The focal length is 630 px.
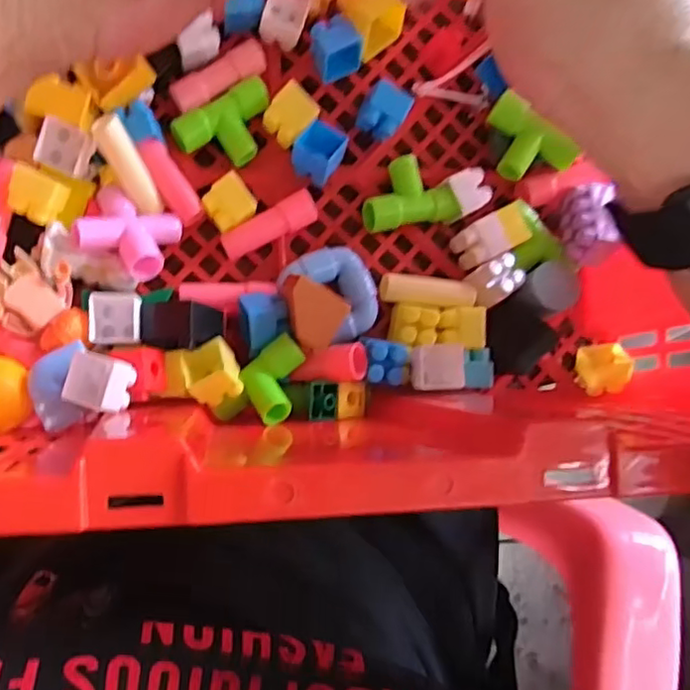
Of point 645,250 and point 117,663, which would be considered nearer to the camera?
point 117,663

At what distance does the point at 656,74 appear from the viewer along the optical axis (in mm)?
202

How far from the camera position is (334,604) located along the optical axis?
344 millimetres

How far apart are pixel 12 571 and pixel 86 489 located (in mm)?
143

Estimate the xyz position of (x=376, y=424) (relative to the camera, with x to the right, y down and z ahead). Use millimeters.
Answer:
(16, 45, 350)

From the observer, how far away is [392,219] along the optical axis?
37.9 centimetres

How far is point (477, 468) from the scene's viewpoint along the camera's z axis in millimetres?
225

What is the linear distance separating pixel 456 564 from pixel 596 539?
93 millimetres

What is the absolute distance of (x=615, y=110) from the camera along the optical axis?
0.214 meters

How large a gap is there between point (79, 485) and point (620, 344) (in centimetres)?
33.2

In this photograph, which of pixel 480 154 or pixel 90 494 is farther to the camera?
pixel 480 154

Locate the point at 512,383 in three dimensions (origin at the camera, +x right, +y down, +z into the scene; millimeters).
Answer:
(101, 26, 405)

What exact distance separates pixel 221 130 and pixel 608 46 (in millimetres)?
224

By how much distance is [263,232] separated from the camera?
364 millimetres

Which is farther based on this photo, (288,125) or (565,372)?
(565,372)

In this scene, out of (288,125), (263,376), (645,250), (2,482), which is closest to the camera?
(2,482)

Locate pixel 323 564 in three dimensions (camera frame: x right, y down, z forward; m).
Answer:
(-0.013, 0.130, 0.359)

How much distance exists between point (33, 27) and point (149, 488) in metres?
0.143

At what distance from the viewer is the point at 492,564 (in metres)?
0.464

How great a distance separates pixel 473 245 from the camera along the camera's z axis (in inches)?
15.31

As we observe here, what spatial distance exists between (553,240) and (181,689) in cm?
32.0

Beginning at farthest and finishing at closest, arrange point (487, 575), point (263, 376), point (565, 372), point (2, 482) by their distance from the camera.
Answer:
point (487, 575) → point (565, 372) → point (263, 376) → point (2, 482)

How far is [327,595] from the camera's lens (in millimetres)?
345
